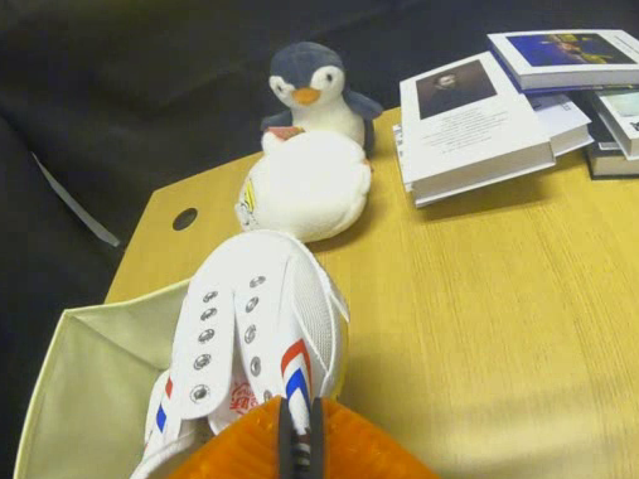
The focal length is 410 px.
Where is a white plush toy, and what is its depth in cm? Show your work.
Position in the image: (304, 192)
Opposite edges: (247, 173), (366, 197)
Size in the image = √((366 − 247)² + (197 − 173)²) = 121 px
Physical size ≈ 15.1 cm
Distance = focal length × physical size / size in the image = 410 × 15.1 / 121 = 51.2 cm
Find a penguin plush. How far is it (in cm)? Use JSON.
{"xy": [332, 110], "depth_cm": 54.1}
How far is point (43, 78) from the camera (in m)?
0.730
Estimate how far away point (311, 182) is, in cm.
47.8
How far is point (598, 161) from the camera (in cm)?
38.1
